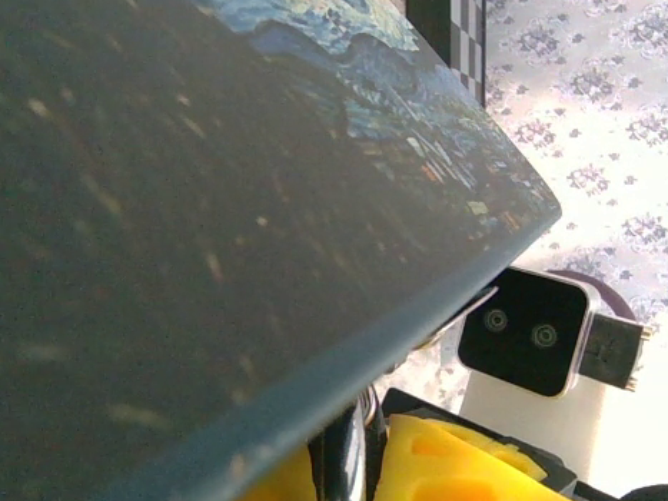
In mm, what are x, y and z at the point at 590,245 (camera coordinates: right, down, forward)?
(320, -6, 699)

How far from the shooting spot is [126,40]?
0.057 meters

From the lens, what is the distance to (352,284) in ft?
0.209

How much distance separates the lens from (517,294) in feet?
0.672

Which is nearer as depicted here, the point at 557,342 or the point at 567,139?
the point at 557,342

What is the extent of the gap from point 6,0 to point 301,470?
61 millimetres

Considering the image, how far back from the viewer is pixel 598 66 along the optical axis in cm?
68.1

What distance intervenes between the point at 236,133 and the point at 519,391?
17.5 centimetres

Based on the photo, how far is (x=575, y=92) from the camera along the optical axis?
0.694m

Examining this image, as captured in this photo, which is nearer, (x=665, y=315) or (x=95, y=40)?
(x=95, y=40)

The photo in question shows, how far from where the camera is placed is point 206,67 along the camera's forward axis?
6.5 centimetres

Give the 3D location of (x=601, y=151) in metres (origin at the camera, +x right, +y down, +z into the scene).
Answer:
(0.329, -0.122, 0.687)

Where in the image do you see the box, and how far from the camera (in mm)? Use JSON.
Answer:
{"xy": [128, 148], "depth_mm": 50}

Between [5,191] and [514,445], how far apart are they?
172 mm

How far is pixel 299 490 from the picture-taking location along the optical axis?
0.228 feet

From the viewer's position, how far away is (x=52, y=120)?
0.046m
